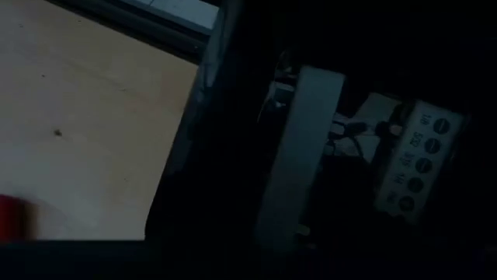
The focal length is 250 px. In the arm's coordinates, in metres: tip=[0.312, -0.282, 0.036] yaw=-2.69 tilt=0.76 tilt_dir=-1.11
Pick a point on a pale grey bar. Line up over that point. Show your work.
Pale grey bar: at (299, 155)
Where the gripper would land: (274, 183)
Offset right in the image ≈ 0.006 m
Offset up in the image ≈ 0.003 m
Image right, in the arm's axes = (cos(yaw), sin(yaw)) = (cos(-2.69), sin(-2.69)) = (-0.900, -0.436)
Image up, in the arm's axes = (-sin(yaw), cos(yaw)) = (0.436, -0.900)
Move = offset right × image right + offset up × image up = 0.006 × (-0.900, -0.436) + 0.003 × (0.436, -0.900) = (-0.004, -0.005) m
New position = tip + move = (0.312, -0.282) + (-0.004, -0.005) = (0.308, -0.287) m
Distance to move = √((-0.004)² + (-0.005)²) = 0.006 m
Lined up before the move (within 0.02 m)? 0.006 < 0.02, so yes
